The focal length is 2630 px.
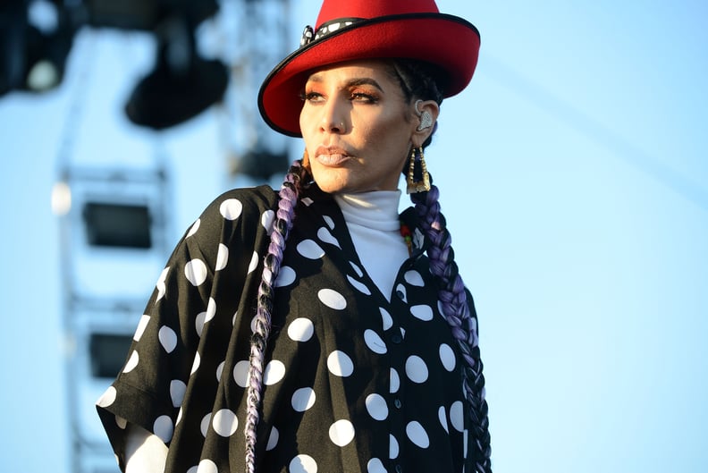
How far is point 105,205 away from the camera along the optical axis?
13.6 metres

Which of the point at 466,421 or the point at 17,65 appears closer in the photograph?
the point at 466,421

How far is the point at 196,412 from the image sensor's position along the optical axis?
15.9 feet

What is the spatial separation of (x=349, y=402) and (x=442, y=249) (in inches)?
42.4

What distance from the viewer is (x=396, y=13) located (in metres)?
5.66

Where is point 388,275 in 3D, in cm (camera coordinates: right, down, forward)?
(7, 8, 551)

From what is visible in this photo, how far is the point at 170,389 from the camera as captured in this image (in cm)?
486

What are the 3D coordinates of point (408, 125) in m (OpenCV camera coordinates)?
(0.12, -0.24, 5.68)

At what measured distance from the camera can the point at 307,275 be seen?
5.09m

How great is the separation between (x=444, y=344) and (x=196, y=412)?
77cm

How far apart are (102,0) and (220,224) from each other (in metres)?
4.92

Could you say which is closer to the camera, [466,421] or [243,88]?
[466,421]

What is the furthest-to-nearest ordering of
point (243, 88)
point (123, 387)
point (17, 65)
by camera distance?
point (243, 88) > point (17, 65) > point (123, 387)

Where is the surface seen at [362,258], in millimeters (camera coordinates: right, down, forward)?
(18, 46, 5469)

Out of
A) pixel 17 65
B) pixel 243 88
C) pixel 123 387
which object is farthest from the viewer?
pixel 243 88

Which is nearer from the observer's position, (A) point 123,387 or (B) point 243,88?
(A) point 123,387

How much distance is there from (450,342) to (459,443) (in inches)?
9.3

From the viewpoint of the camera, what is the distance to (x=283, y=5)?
1553 centimetres

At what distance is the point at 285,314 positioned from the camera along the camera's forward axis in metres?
4.97

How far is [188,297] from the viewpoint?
4965mm

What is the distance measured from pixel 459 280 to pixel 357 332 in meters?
0.86

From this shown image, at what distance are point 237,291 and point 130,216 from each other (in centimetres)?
868

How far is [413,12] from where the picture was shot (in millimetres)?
5711
